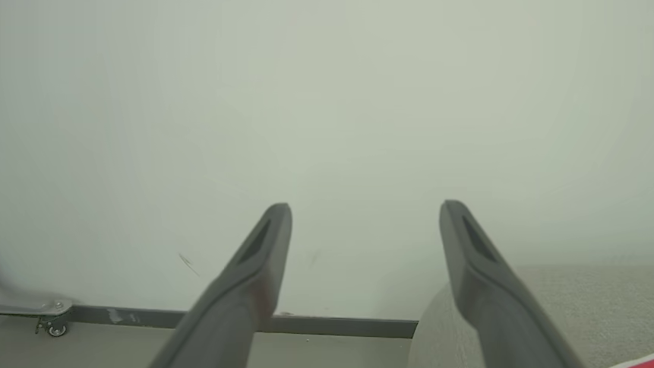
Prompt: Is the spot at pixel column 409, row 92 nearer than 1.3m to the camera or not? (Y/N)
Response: Y.

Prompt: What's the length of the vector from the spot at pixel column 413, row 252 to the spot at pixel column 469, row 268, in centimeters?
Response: 66.2

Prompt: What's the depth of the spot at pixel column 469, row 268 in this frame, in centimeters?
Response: 8.5

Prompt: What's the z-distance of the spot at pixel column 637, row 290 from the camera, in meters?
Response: 0.366

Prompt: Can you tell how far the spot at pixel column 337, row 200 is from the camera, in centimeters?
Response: 70.3

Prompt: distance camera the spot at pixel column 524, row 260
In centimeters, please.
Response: 69.3

